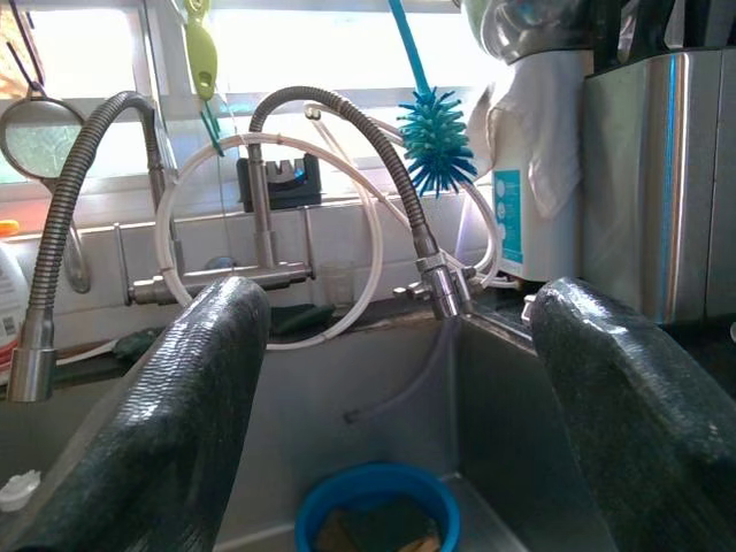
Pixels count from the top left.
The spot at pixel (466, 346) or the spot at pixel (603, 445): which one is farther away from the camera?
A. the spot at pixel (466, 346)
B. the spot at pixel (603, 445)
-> A.
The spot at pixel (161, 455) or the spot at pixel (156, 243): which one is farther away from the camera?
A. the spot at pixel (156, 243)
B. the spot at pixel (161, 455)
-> A.
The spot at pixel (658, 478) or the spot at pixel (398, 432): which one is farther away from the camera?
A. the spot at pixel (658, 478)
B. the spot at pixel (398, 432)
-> B.
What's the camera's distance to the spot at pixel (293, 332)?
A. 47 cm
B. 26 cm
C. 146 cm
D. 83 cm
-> A.
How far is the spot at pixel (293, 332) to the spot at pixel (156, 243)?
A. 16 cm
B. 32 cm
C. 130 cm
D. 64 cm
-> A.
